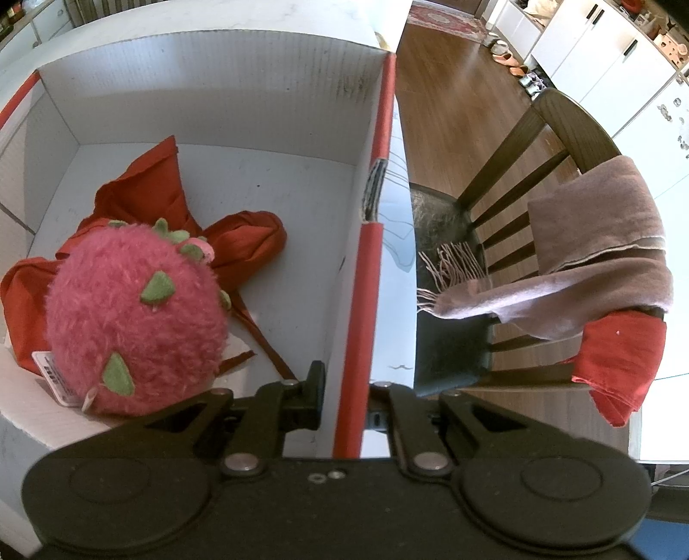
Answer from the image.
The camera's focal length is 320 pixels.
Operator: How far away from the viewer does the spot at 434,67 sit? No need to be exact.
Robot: Close to 150 cm.
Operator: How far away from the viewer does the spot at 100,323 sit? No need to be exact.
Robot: Close to 11 cm.
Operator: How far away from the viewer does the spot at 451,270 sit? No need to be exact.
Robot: Close to 60 cm.
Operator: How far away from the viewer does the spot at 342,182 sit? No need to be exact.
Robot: Close to 24 cm.
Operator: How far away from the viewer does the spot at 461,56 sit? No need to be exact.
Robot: Close to 163 cm.
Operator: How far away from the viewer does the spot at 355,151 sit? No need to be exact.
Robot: Close to 23 cm.
